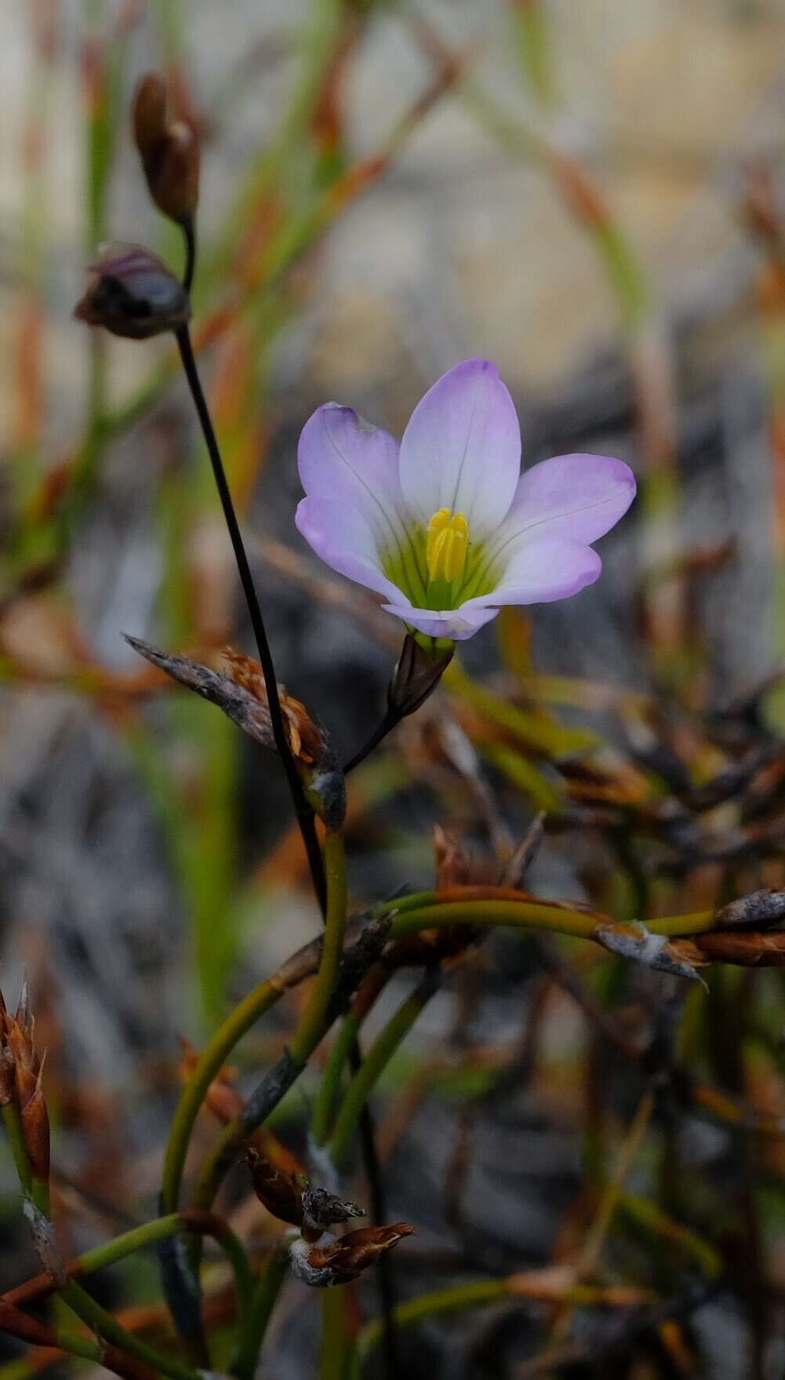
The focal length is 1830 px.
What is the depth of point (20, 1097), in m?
0.108
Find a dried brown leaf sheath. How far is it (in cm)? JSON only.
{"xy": [240, 698], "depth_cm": 11.1}
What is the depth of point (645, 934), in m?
0.109
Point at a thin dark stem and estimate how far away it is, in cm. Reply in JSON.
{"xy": [285, 758], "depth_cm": 10.9}
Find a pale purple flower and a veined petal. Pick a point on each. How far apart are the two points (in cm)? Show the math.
Pale purple flower: at (456, 505), depth ≈ 12.4 cm
Veined petal: at (463, 449), depth ≈ 12.1 cm
Difference across the image ≈ 0.3 cm
Depth difference = 12.4 − 12.1 = 0.3 cm
Distance = √(difference across the image² + depth difference²) = √(0.3² + 0.3²) = 0.4 cm
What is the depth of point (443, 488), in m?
0.123
